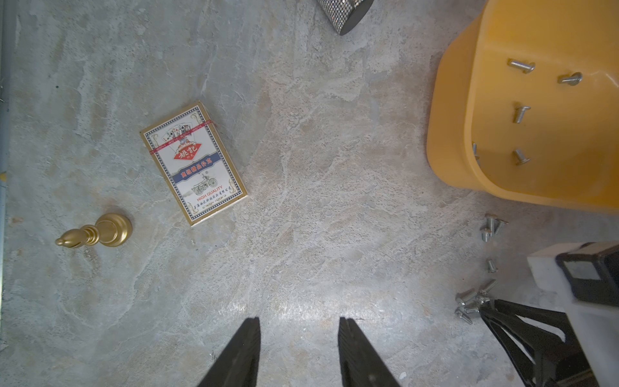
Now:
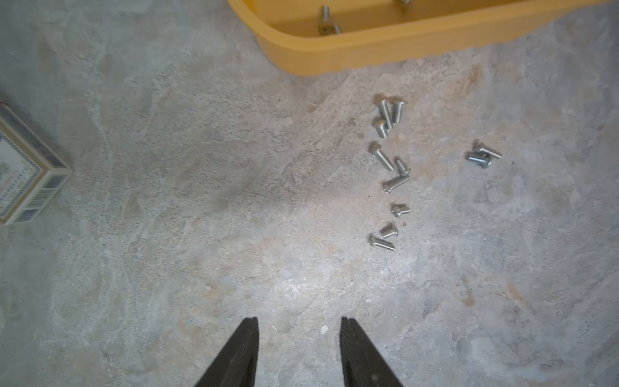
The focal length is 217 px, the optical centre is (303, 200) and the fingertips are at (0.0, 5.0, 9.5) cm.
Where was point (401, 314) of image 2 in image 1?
[461, 376]
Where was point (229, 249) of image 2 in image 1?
[351, 292]
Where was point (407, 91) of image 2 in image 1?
[506, 213]
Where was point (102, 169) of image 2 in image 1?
[274, 200]
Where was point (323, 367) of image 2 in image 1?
out of view
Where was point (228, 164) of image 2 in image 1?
[371, 226]
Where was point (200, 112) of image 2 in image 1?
[365, 182]
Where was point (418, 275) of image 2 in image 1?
[481, 348]
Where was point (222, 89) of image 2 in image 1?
[385, 172]
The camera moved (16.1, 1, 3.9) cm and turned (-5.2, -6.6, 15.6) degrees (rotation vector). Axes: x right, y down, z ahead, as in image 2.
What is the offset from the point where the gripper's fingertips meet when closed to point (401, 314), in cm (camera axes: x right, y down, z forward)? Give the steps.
Same point in image 1: (461, 376)
Lens distortion: small
Without the rotation = (461, 376) rotated by (5.2, 6.6, -15.6) degrees = (534, 309)
Parallax in x = 534 - 401 = 133 px
Pixels from centre = 534 - 303 = 231 px
Depth = (focal length * move right - pixels from centre * move ahead) / parallax = (217 * 16.1 - 231 * 3.9) / 133 = (3493.7 - 900.9) / 133 = 2592.8 / 133 = 19.5 cm
Right of the camera: about 8.9 cm
Down from the camera: about 9.6 cm
From the fingertips = (right, down, depth) - fingertips = (8.9, 9.6, 19.5) - (0.0, 5.0, 9.5) = (8.9, 4.6, 10.0) cm
Between the fingers? no
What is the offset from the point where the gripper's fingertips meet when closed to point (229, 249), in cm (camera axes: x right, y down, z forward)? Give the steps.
Same point in image 1: (351, 292)
Lens distortion: small
Without the rotation = (351, 292) rotated by (5.2, 6.6, -15.6) degrees = (397, 253)
Parallax in x = 397 - 229 = 168 px
Pixels from centre = 397 - 303 = 94 px
Depth = (focal length * move right - pixels from centre * move ahead) / parallax = (217 * 16.1 - 94 * 3.9) / 168 = (3493.7 - 366.6) / 168 = 3127.1 / 168 = 18.6 cm
Right of the camera: about -6.3 cm
Down from the camera: about 4.0 cm
From the fingertips = (right, down, depth) - fingertips = (-6.3, 4.0, 18.6) - (0.0, 5.0, 9.5) = (-6.3, -1.0, 9.1) cm
Between the fingers? no
